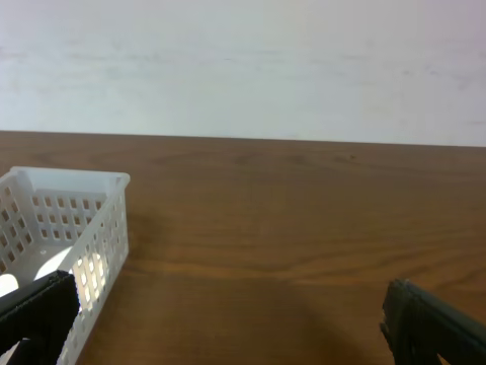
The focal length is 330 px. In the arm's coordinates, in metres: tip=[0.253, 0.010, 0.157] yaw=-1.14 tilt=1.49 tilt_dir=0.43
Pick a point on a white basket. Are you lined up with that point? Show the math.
White basket: at (50, 209)
Going straight down, the gripper lands: below the image
Error right in the image ≈ -0.186 m
Error up in the image ≈ 0.210 m
Image right, in the arm's axes = (cos(yaw), sin(yaw)) = (cos(-1.14), sin(-1.14)) = (0.418, -0.909)
Image up, in the arm's axes = (-sin(yaw), cos(yaw)) = (0.909, 0.418)
Move = error right × image right + error up × image up = -0.186 × (0.418, -0.909) + 0.210 × (0.909, 0.418) = (0.113, 0.257) m
Goal = tip + move = (0.253, 0.010) + (0.113, 0.257) = (0.366, 0.267) m
Length of the move = √(0.113² + 0.257²) = 0.281 m
Lined up (within 0.02 m)? 0.281 ≥ 0.02, so no
